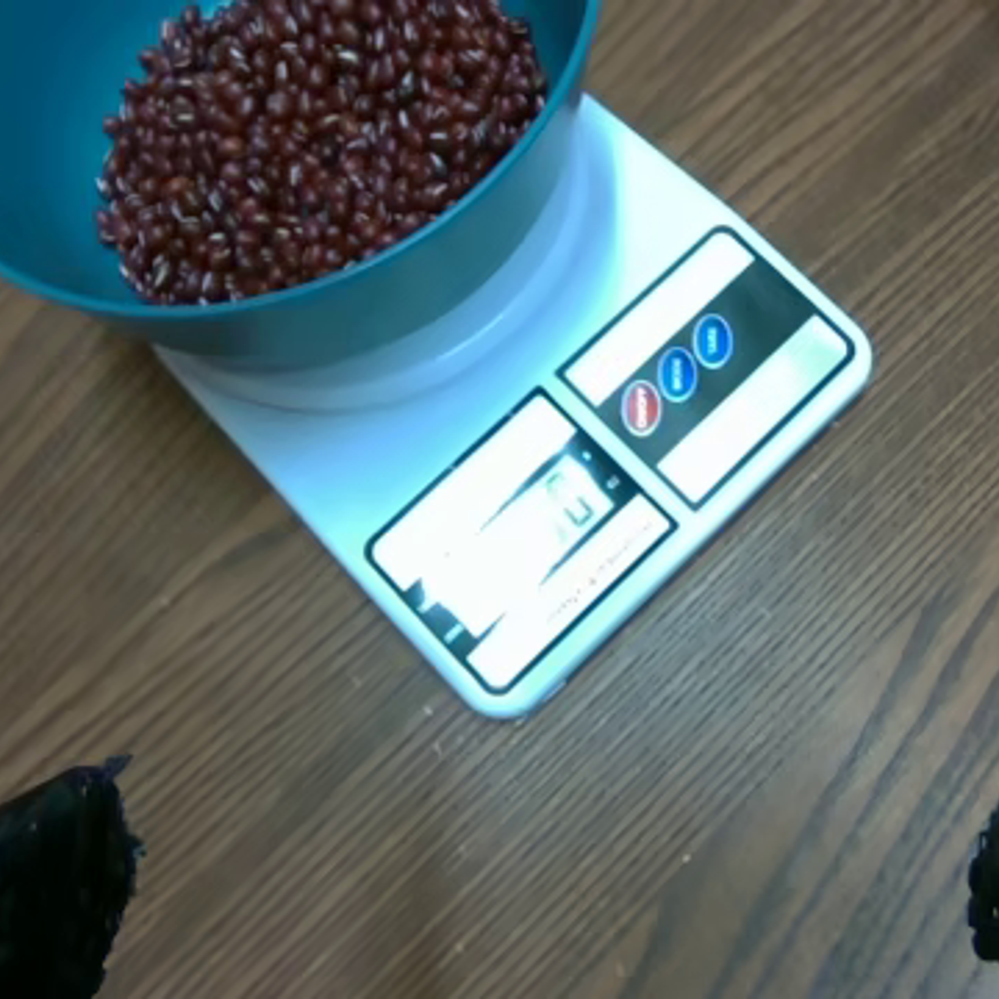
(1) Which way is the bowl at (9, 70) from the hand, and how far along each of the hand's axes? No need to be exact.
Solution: left: 6 inches, then up: 3 inches, then forward: 7 inches
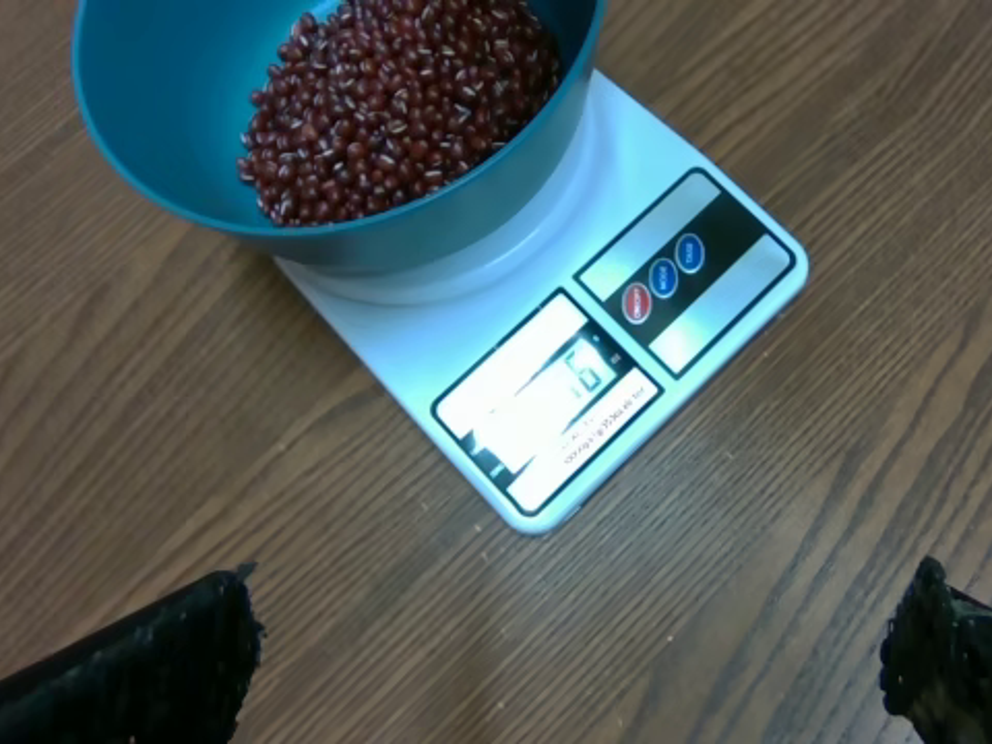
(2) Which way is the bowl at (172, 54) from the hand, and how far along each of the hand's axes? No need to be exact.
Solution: left: 6 inches, then up: 3 inches, then forward: 7 inches
